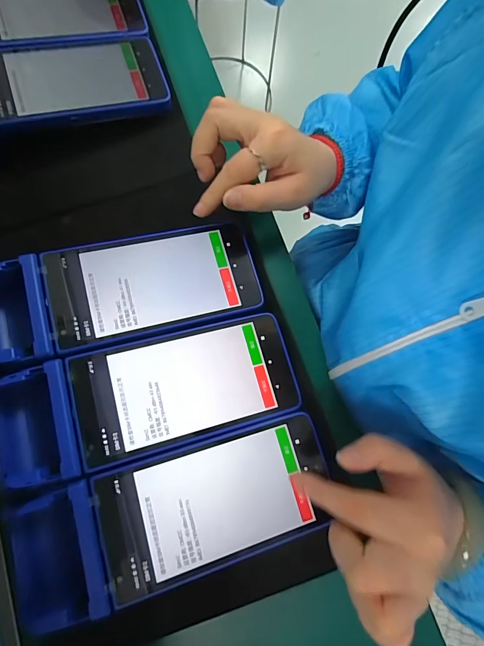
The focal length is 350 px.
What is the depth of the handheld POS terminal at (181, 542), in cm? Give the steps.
Opposite edges: (12, 568), (326, 472)
Real span ~ 22.8 cm
Apparent span = sqrt((326 - 12)**2 + (568 - 472)**2) = 328 px
Depth = focal length * real span / apparent span = 350 * 22.8 / 328 = 24.3 cm
